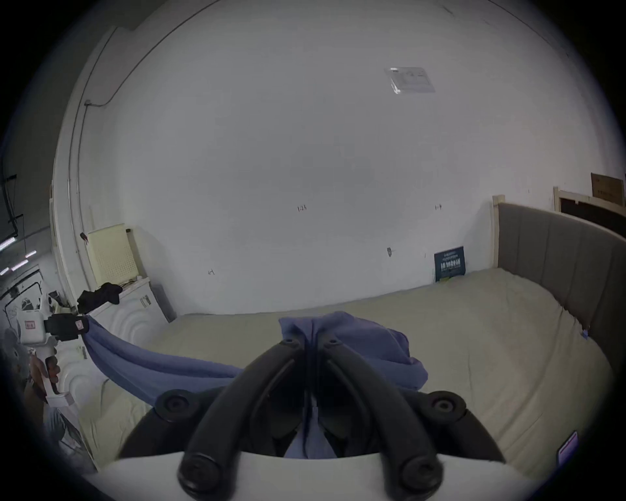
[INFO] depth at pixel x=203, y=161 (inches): 32
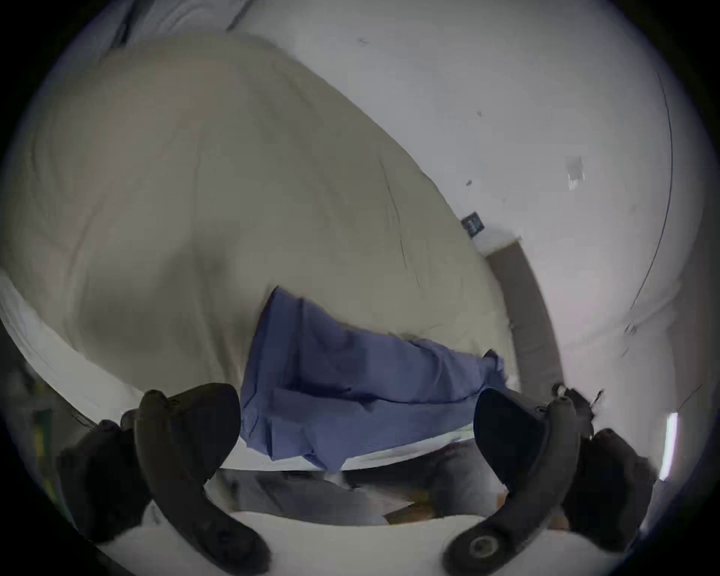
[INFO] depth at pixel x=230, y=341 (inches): 5
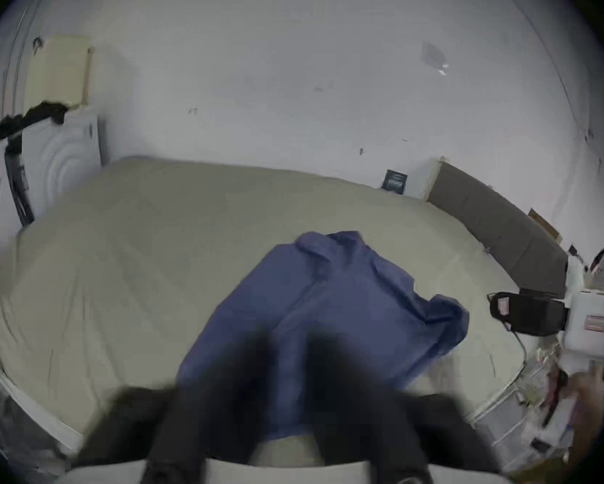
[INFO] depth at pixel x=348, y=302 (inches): 15
